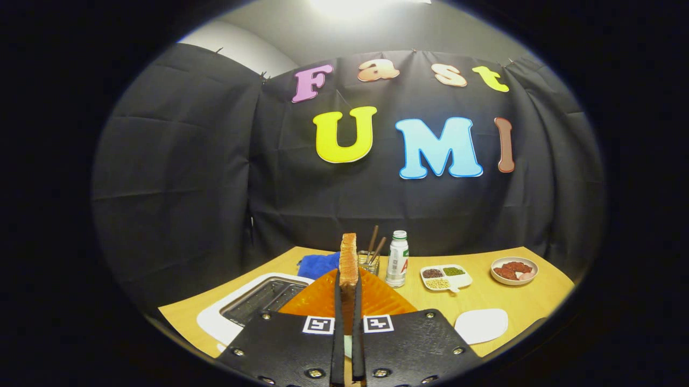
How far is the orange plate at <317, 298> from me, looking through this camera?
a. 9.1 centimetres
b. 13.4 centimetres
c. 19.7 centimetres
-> a.
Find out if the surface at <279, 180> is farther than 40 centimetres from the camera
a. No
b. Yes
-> b.
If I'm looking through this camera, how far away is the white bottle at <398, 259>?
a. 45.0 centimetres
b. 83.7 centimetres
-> a.
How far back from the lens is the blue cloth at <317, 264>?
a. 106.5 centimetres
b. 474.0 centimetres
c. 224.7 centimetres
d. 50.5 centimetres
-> d.
